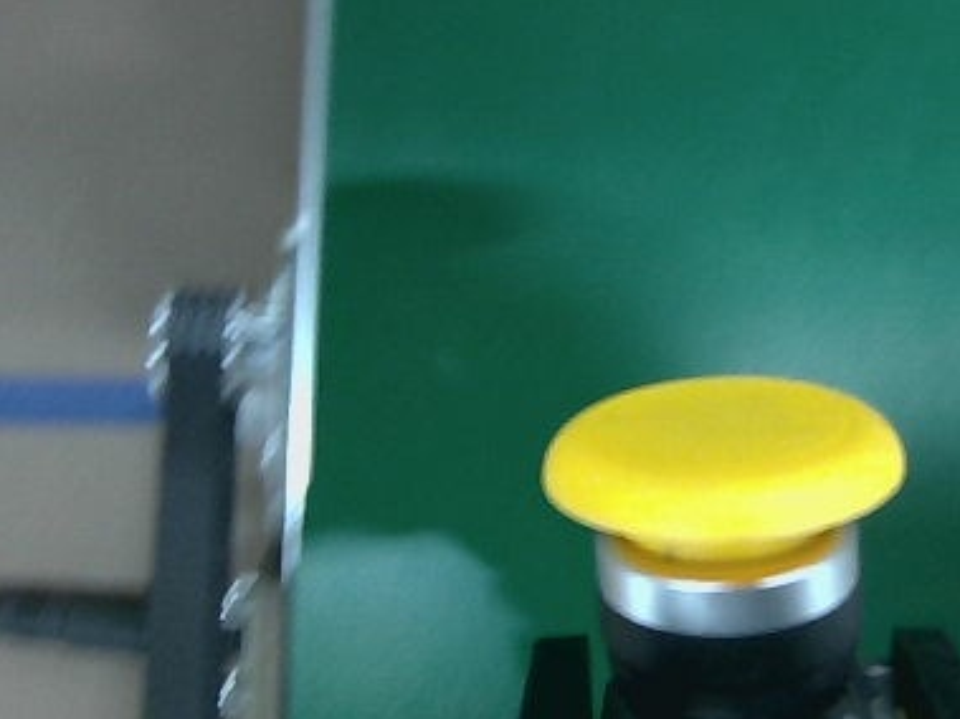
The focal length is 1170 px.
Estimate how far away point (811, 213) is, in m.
0.199
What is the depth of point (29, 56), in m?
0.237
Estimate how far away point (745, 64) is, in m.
0.194
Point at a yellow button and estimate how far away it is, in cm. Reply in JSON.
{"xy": [718, 467], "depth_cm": 12.9}
